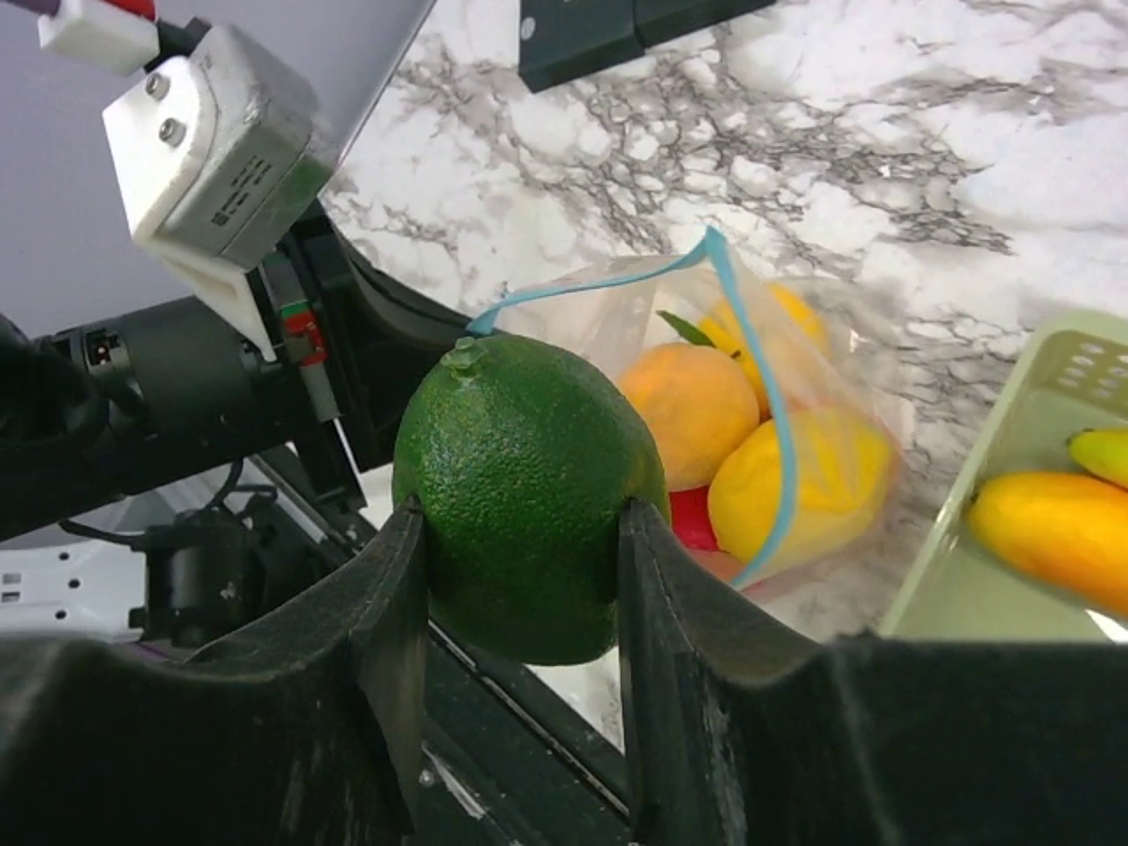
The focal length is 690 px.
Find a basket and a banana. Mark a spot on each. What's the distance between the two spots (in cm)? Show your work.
Basket: pixel (1067, 386), depth ≈ 35.0 cm
Banana: pixel (1098, 450), depth ≈ 31.2 cm
Difference in the image plane ≈ 3.4 cm
Depth difference = 35.0 − 31.2 = 3.8 cm
Total distance = √(difference in the image plane² + depth difference²) = √(3.4² + 3.8²) = 5.1 cm
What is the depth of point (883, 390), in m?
0.41
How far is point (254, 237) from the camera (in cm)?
16.7
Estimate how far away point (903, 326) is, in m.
0.41
